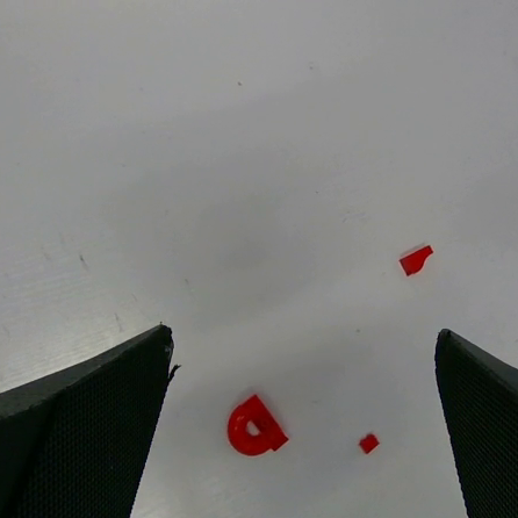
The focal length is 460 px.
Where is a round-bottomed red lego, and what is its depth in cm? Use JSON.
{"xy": [253, 412], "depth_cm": 38.4}
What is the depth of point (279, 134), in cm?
45.1
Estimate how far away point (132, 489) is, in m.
0.118
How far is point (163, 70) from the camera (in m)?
0.428
